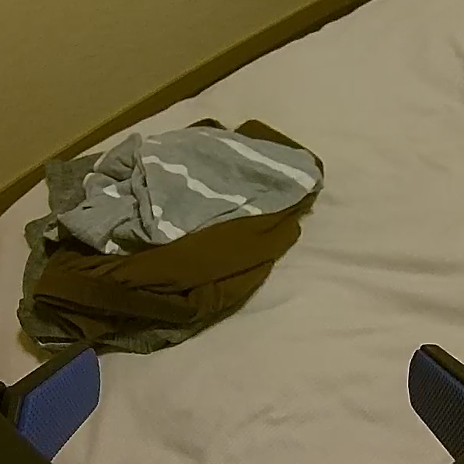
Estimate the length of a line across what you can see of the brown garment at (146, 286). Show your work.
Physical size ≈ 23.7 cm
Edge pixels: (36, 307), (272, 264)
Size in the image = √((272 - 36)² + (307 - 264)²) = 240 px
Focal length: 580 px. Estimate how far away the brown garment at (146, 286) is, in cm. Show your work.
Depth = focal length × physical size / size in the image = 580 × 23.7 / 240 = 57.3 cm
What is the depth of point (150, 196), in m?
0.56
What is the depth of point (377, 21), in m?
0.83
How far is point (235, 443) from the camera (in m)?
0.47
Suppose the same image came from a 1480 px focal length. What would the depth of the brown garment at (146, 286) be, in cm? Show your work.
Depth = focal length × physical size / size in the image = 1480 × 23.7 / 240 = 146.2 cm
